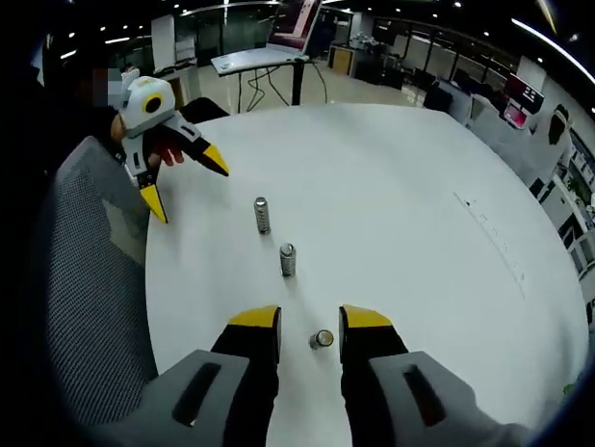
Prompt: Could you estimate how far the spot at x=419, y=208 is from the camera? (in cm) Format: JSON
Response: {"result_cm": 31}

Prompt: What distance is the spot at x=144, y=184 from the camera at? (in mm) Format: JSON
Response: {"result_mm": 189}

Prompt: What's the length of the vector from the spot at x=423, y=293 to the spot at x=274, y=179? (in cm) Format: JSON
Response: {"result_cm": 28}

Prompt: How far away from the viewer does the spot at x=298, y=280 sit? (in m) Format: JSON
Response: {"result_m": 0.23}

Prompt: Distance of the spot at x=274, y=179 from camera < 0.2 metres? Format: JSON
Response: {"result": false}

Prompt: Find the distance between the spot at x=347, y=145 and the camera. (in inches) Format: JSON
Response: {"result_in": 16}

